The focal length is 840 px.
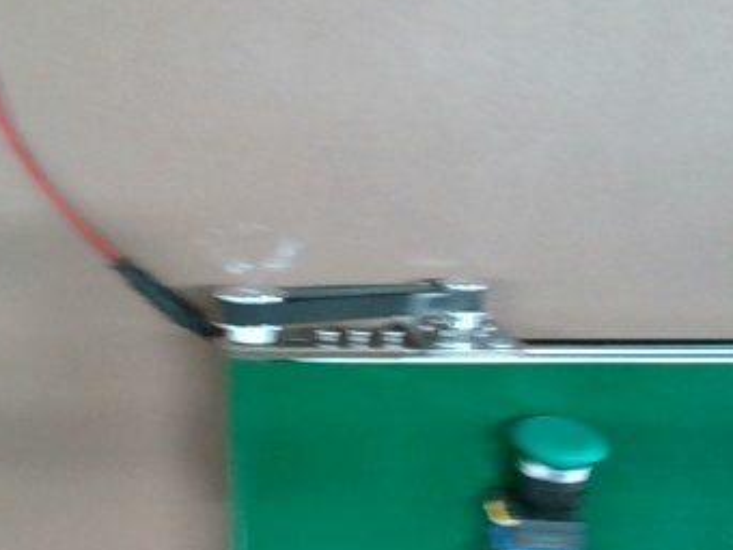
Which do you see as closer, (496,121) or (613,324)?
(496,121)

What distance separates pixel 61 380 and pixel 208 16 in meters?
0.192

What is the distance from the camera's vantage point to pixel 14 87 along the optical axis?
390mm

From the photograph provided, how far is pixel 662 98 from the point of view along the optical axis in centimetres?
43.3

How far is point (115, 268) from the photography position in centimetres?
41.0

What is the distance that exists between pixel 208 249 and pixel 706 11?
26.9 cm

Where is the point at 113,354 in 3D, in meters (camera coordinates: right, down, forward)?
(-0.129, 0.041, 0.418)

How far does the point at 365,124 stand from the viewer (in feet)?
1.363

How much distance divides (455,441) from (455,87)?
0.171 metres

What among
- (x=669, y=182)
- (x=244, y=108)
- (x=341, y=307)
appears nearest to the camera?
(x=341, y=307)

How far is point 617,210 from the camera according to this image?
440 millimetres

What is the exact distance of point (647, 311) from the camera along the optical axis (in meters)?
0.453

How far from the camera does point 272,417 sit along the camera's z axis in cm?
36.5

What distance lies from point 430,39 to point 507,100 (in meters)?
0.048

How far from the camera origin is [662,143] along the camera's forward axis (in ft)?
1.435

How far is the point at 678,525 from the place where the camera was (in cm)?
40.0

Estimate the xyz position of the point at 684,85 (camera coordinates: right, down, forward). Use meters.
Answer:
(0.158, -0.093, 0.433)

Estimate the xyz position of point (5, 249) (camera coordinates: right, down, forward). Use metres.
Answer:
(-0.176, -0.012, 0.402)

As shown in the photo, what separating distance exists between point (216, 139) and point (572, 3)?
18.2cm

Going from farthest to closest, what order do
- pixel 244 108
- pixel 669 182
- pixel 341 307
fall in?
pixel 669 182 > pixel 244 108 > pixel 341 307

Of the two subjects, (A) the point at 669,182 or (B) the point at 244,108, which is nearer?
(B) the point at 244,108

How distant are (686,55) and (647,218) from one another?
81 mm
